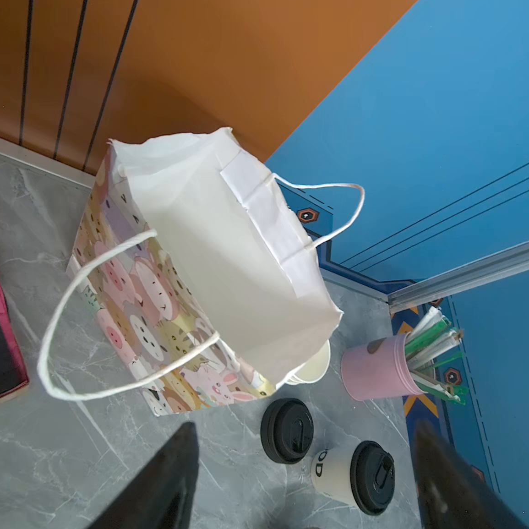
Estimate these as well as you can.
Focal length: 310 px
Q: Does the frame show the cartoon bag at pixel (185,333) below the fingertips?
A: No.
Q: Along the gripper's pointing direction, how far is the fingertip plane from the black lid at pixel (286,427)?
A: 25.8 cm along the approach axis.
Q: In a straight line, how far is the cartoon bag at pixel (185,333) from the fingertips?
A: The cartoon bag is 19.0 cm away.
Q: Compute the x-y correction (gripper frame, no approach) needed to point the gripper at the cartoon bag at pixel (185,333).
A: Go 10.2 cm to the left and 7.6 cm down.
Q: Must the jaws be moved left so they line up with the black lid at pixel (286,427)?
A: yes
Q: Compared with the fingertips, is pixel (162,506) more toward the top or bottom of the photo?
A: Pixel (162,506) is nearer the bottom of the photo than the fingertips.
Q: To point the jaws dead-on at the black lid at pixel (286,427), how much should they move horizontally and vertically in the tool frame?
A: To line the gripper up with the black lid at pixel (286,427) in its own frame, it should move 3.4 cm to the left and 34.1 cm down.
